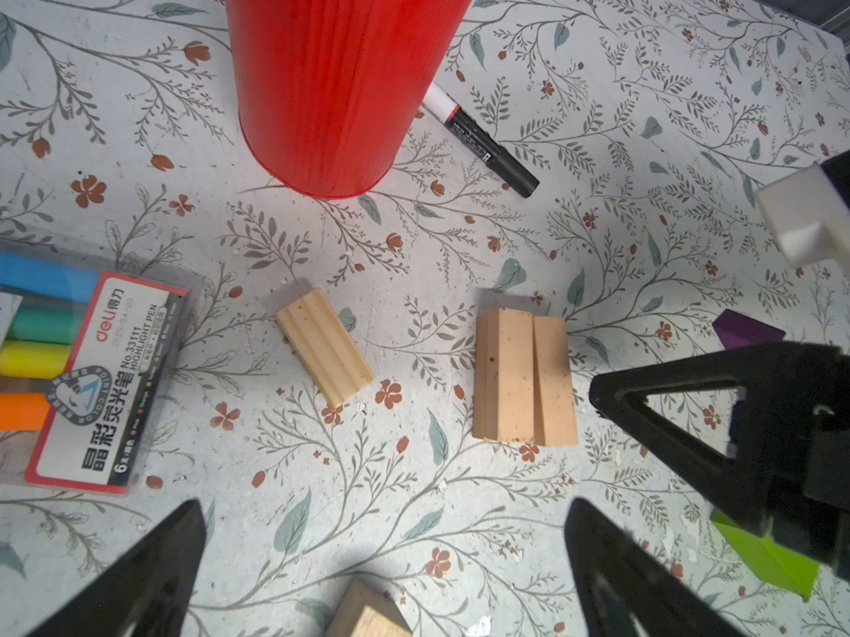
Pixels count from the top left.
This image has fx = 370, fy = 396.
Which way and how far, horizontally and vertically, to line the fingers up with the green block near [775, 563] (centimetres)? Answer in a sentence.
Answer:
Lining up the fingers on the green block near [775, 563] means moving them 27.9 cm right and 17.7 cm down.
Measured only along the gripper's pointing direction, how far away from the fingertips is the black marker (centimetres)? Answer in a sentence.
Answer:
In the gripper's forward direction, the gap from the tips to the black marker measures 23.5 cm.
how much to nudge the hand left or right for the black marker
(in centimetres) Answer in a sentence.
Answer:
Laterally, the black marker lies away from the gripper tips by 4.3 cm right.
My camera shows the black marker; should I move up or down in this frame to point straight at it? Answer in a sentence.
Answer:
Going by the hand-eye camera, the hand must shift toward the black marker up.
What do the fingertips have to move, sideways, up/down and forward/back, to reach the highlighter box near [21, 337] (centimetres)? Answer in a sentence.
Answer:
The gripper-frame move from the fingertips to the highlighter box is 16.3 cm left, 0.4 cm up and 8.3 cm forward.
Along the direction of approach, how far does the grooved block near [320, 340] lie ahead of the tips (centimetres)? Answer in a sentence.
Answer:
To be level with the grooved block near [320, 340], the gripper must still advance 11.6 cm.
